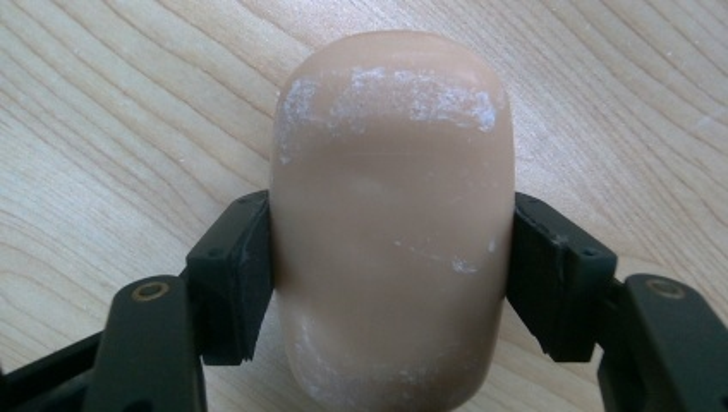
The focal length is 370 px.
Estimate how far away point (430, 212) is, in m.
0.074
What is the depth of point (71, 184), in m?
0.113
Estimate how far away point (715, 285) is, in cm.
11.8
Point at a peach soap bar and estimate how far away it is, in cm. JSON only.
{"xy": [392, 155], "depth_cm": 7.2}
